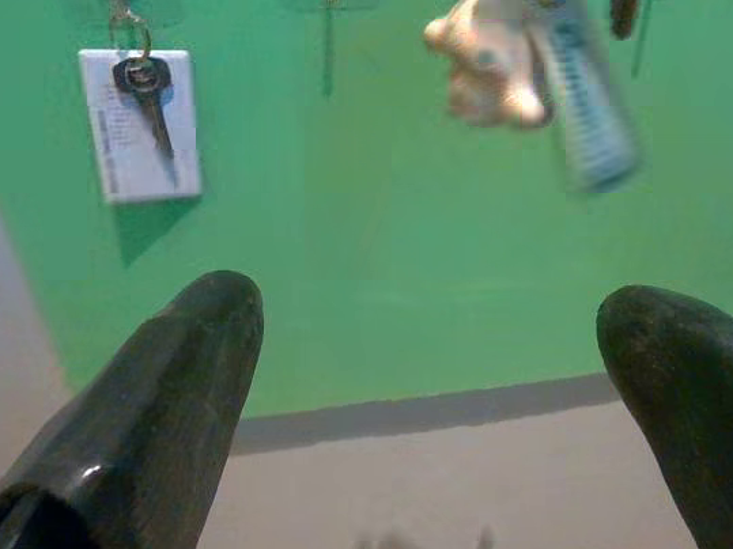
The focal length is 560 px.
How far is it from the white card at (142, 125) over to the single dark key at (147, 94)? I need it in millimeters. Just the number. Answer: 18
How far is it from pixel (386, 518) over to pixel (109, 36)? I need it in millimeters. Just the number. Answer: 525
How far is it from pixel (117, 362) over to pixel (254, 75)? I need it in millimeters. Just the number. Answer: 276
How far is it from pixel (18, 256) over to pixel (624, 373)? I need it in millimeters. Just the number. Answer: 383
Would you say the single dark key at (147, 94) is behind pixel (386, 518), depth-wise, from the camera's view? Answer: Nope
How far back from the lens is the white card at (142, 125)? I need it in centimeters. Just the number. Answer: 31.5
